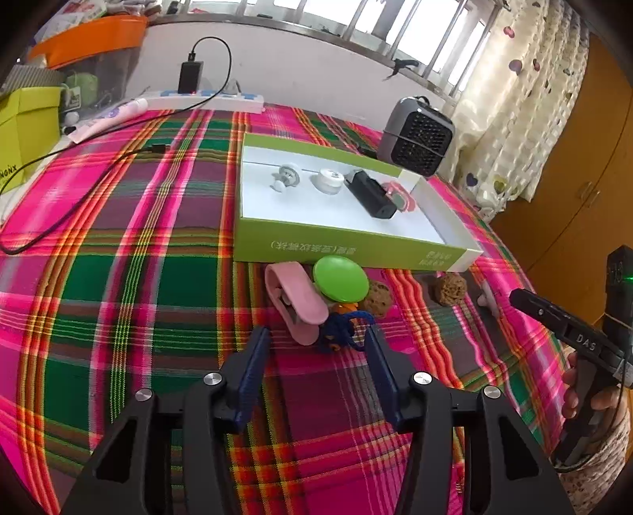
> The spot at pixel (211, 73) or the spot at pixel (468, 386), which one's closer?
The spot at pixel (468, 386).
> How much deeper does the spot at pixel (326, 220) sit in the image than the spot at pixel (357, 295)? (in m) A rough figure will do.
About 0.08 metres.
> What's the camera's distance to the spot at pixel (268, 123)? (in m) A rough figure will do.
About 0.35 metres.
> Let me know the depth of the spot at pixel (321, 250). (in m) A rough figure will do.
About 0.16 metres.
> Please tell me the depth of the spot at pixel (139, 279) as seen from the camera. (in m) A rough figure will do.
About 0.12 metres.
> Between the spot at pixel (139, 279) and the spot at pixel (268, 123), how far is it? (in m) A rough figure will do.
About 0.34 metres.
